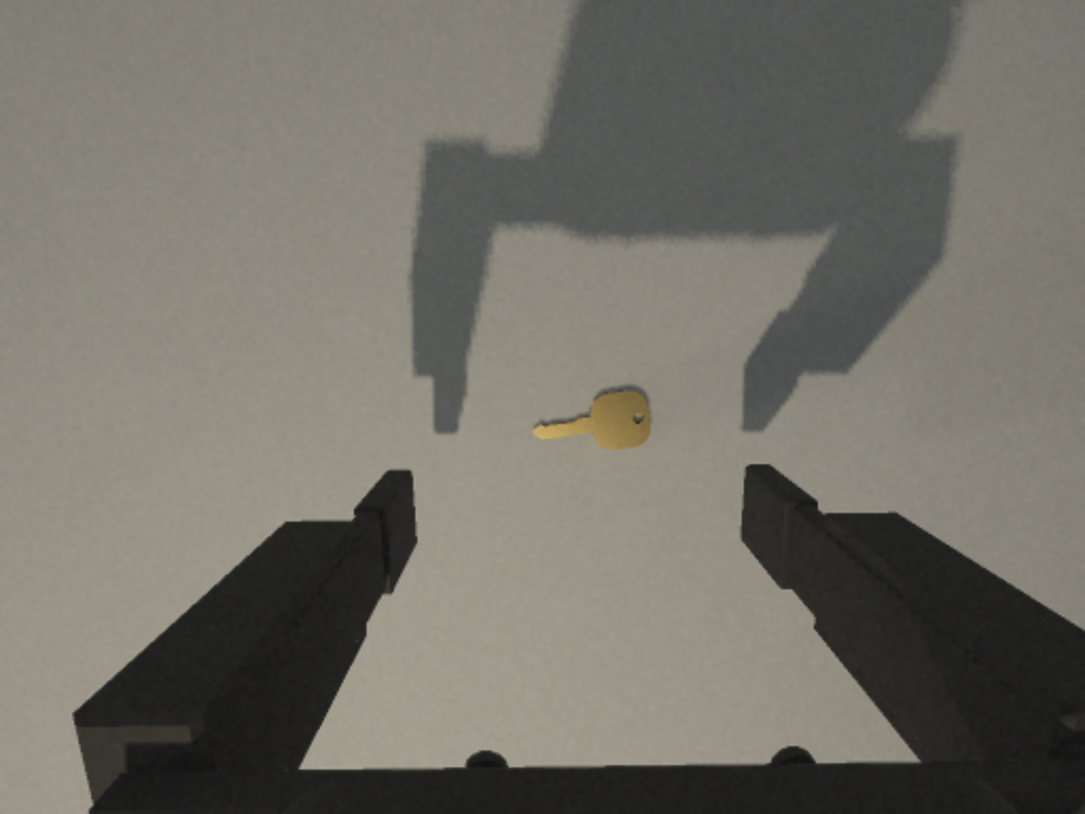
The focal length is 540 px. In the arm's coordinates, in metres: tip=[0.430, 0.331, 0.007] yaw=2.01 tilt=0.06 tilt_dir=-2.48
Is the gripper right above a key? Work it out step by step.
Key: at (607, 422)
Spot straight below the gripper: (572, 466)
Gap right in the picture ~ 0.013 m
Gap up in the picture ~ 0.018 m
Picture right, in the arm's axes = (cos(yaw), sin(yaw)) = (cos(2.01), sin(2.01)) = (-0.425, 0.905)
Picture up, in the arm's axes = (-sin(yaw), cos(yaw)) = (-0.905, -0.425)
Move = gap right * picture right + gap up * picture up = 0.013 * (-0.425, 0.905) + 0.018 * (-0.905, -0.425) = (-0.022, 0.004) m
Target = tip + move = (0.430, 0.331) + (-0.022, 0.004) = (0.408, 0.335) m
Length of the move = sqrt((-0.022)**2 + 0.004**2) = 0.022 m
Lined up (within 0.02 m)? 0.022 >= 0.02, so no
